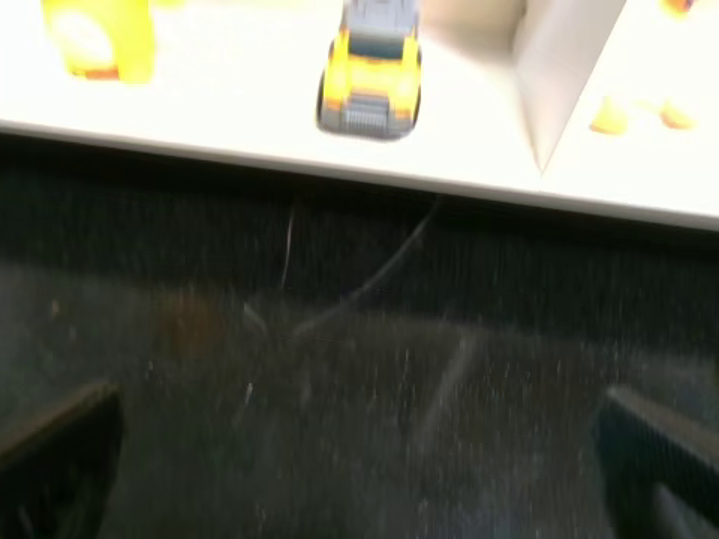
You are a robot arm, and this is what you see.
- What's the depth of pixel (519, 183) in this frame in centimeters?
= 29.9
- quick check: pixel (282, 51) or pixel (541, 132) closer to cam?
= pixel (541, 132)
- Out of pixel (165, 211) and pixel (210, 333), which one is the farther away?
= pixel (165, 211)
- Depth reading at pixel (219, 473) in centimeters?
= 25.5
